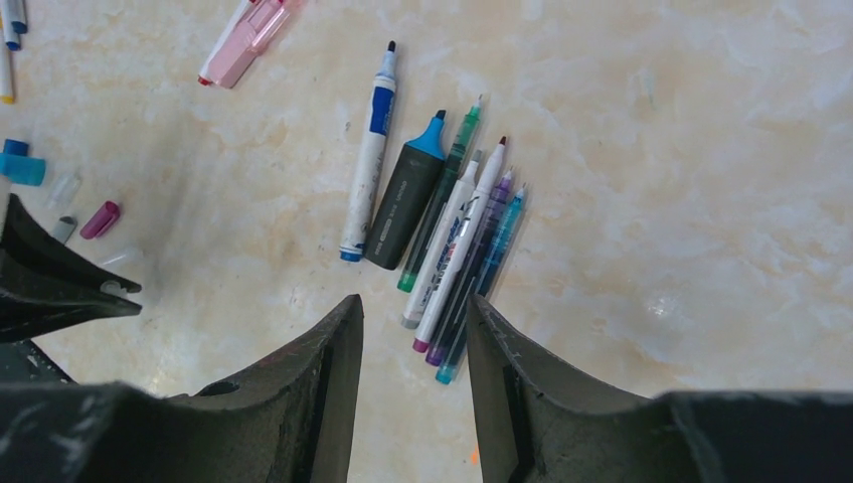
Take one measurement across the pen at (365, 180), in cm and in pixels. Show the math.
Real span ≈ 13.8 cm
Endpoints: (349, 260), (395, 44)
Span in the image = √((395 - 349)² + (260 - 44)²) = 221 px
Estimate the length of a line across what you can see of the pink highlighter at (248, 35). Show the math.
Real span ≈ 2.8 cm
Endpoints: (235, 25), (265, 48)
Span in the image = √((265 - 235)² + (48 - 25)²) = 38 px
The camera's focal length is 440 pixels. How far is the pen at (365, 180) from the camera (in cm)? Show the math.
Distance = focal length · real span / span in the image = 440 · 13.8 / 221 = 27.5 cm
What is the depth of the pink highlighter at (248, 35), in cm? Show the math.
Distance = focal length · real span / span in the image = 440 · 2.8 / 38 = 32.4 cm
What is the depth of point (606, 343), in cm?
23.0
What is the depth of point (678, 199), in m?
0.219
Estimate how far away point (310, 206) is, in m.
0.298
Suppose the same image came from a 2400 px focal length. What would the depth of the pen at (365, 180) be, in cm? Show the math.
Distance = focal length · real span / span in the image = 2400 · 13.8 / 221 = 149.9 cm
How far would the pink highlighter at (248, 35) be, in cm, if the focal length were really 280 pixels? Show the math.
Distance = focal length · real span / span in the image = 280 · 2.8 / 38 = 20.6 cm
